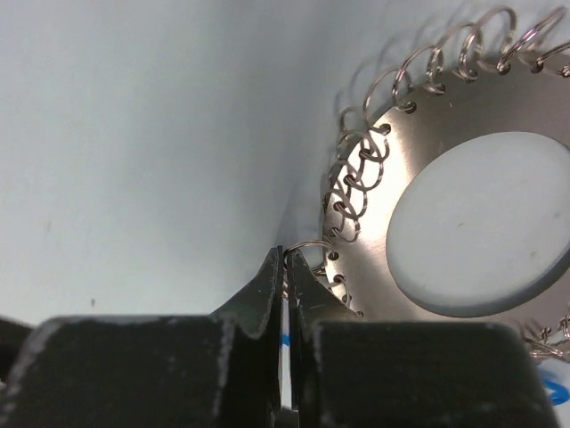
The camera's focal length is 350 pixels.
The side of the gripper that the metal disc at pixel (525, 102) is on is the right.
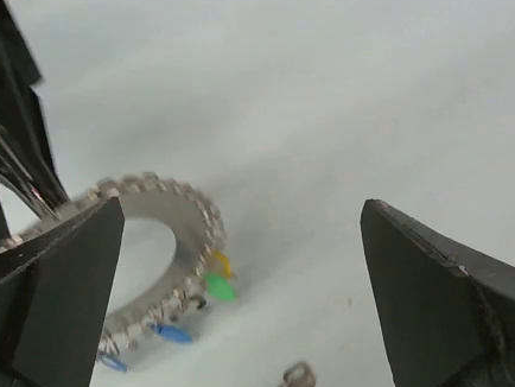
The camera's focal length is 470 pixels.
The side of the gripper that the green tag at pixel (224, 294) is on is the left.
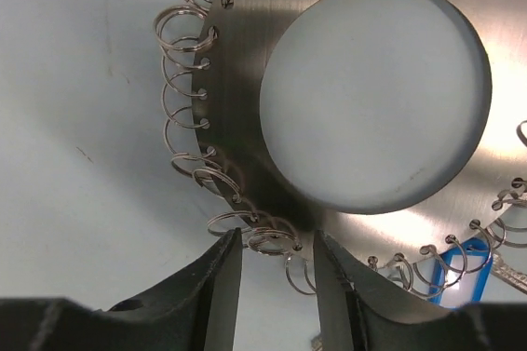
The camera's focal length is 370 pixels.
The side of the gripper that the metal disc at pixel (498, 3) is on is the right.
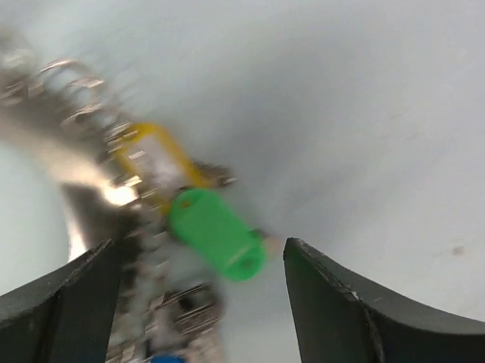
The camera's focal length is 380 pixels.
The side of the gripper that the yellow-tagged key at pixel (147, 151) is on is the left.
